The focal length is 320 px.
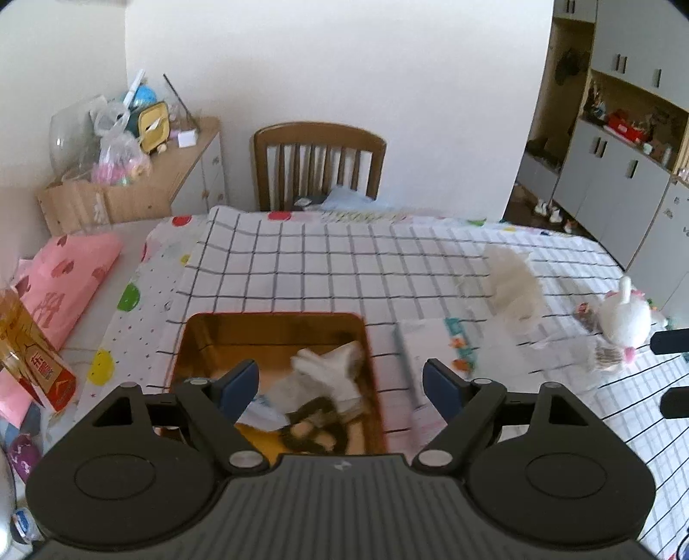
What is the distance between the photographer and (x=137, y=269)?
0.430 m

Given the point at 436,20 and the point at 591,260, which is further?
the point at 436,20

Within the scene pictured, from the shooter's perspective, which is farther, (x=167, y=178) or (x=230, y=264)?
(x=167, y=178)

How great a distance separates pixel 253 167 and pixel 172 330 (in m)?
0.926

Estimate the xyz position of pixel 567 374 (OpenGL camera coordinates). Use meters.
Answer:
(0.307, -0.118, -0.345)

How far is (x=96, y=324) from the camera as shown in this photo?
0.346 meters

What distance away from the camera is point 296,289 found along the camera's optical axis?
1.413 feet

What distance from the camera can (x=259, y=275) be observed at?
0.443 meters

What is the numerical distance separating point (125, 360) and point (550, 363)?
0.543 metres

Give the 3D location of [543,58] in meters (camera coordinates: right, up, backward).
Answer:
(0.850, 0.961, -0.888)

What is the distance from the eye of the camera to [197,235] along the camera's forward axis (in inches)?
20.16

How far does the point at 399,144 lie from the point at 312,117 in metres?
0.348

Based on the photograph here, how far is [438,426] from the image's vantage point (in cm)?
27.9

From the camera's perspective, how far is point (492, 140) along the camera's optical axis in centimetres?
116.0

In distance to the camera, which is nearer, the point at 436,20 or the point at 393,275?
the point at 393,275

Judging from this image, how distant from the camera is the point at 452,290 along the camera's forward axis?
1.489ft

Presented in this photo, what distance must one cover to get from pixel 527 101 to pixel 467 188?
1.654ft

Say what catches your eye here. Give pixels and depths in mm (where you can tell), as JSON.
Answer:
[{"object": "white glove", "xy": [332, 371], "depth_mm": 268}, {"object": "white booklet", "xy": [435, 345], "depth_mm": 350}, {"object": "white plush toy", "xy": [625, 319]}, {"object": "wooden chair", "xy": [319, 164], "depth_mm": 1106}, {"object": "white fluffy cloth", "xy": [515, 280], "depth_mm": 399}, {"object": "pink cushion", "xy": [65, 276], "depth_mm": 382}]
